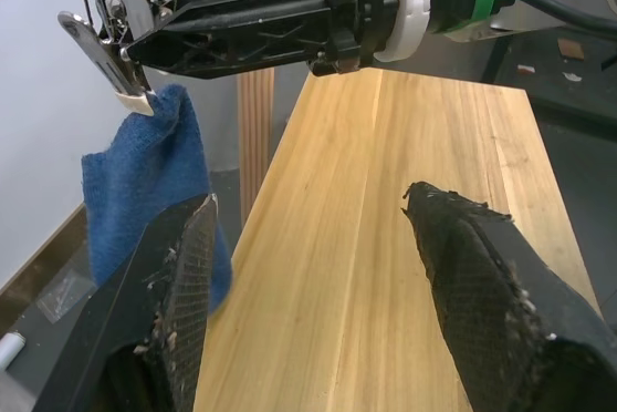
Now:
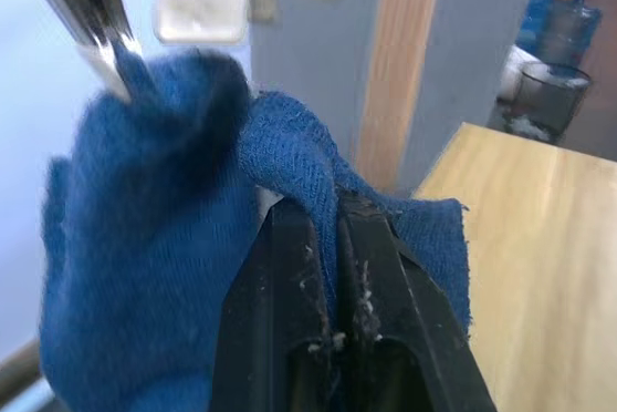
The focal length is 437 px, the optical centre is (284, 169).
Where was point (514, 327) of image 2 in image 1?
[361, 195]
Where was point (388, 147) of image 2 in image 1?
[262, 90]
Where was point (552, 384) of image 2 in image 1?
[383, 221]
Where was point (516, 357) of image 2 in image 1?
[363, 211]
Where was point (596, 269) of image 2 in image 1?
[407, 150]
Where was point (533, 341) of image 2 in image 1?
[372, 200]
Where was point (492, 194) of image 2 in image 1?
[340, 112]
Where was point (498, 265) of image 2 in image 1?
[348, 160]
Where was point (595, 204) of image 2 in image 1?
[406, 107]
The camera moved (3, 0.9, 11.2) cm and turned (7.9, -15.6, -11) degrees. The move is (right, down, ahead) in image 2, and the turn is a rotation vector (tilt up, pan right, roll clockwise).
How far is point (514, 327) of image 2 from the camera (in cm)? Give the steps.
In image 1: (361, 195)
Lens distortion: small
Corrected for the turn = (361, 195) rotated by (-7.9, 15.6, 11) degrees = (482, 290)
Shift in y = 290 − 327 = -37 px
Pixels from centre = 290 − 169 = 121 px
Depth = (focal length × move down − pixels from centre × move ahead) ÷ shift = (437 × 0.9 − 121 × 11.2) ÷ (-37) = (393.3 − 1355.2) ÷ (-37) = -961.9 ÷ (-37) = 26.0 cm
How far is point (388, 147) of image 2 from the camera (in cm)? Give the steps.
In image 1: (262, 90)
Lens distortion: small
Corrected for the turn = (262, 90) rotated by (-7.9, 15.6, 11) degrees = (392, 159)
Shift in y = 159 − 147 = 12 px
Pixels from centre = 159 − 169 = -10 px
Depth = (focal length × move down − pixels from centre × move ahead) ÷ shift = (437 × 0.9 − (-10) × 11.2) ÷ 12 = (393.3 − (-112)) ÷ 12 = 505.3 ÷ 12 = 42.1 cm
